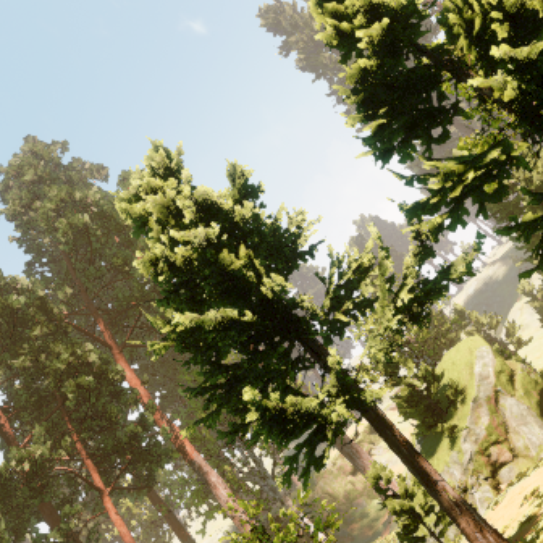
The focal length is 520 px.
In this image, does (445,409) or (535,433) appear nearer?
(535,433)

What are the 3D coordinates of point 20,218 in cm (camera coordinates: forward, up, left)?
(4649, 506, 2311)

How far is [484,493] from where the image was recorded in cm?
2073

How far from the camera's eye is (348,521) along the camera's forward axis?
53.2 meters

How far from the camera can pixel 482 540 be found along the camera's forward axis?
923cm

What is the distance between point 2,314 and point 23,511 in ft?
38.2

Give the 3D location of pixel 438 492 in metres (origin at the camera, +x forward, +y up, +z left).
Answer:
(9.66, -3.66, -2.84)

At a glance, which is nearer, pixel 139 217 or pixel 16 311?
pixel 139 217

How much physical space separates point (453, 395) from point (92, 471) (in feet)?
61.6

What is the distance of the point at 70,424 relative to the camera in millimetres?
30467

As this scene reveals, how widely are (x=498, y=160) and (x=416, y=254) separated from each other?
2.71 m

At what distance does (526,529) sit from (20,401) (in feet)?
95.9

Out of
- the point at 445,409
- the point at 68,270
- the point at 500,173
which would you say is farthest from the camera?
the point at 68,270

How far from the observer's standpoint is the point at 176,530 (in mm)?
39271

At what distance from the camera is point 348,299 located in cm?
1189

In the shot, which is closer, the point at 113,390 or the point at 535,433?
the point at 535,433

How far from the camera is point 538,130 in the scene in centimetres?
713

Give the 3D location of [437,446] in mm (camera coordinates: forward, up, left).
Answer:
(23678, -7184, -6979)

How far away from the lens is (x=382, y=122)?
319 inches

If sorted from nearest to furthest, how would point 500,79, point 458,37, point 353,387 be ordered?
point 500,79, point 458,37, point 353,387

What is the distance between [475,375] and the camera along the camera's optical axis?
23164 mm

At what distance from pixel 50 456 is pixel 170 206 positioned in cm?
2050

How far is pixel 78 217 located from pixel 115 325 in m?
9.46
